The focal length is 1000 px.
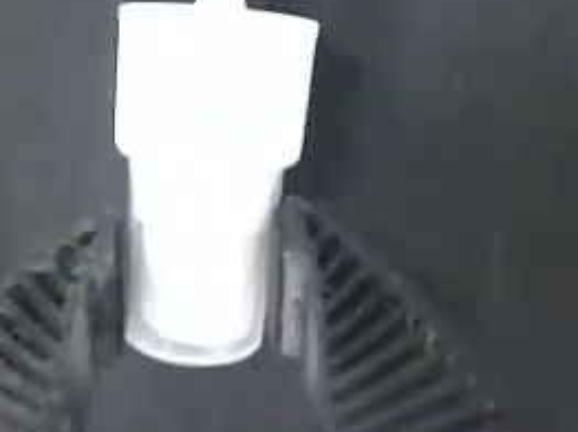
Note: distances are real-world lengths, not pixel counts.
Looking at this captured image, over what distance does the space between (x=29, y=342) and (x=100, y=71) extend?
4.3 centimetres

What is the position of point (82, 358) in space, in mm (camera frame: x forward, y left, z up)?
(107, 22, -15)

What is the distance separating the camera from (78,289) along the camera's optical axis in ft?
0.368

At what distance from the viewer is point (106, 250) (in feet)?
0.392

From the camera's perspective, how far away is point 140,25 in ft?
0.360

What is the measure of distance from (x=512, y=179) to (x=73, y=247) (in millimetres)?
59

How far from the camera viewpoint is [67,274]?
4.56 inches

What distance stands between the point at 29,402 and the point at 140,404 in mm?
54

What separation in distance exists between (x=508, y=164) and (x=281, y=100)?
3.9cm

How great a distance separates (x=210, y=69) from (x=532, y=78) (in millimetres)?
46

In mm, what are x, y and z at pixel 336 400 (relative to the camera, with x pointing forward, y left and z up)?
(102, -5, -18)

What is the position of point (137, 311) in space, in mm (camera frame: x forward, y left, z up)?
(126, 19, -12)

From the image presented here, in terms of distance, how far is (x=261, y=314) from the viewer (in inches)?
5.07

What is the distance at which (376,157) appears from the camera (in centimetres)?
13.8

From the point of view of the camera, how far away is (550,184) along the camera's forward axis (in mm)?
137

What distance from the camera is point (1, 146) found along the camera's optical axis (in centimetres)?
13.8

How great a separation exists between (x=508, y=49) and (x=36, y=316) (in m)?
0.068

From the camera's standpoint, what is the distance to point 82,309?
0.110 m
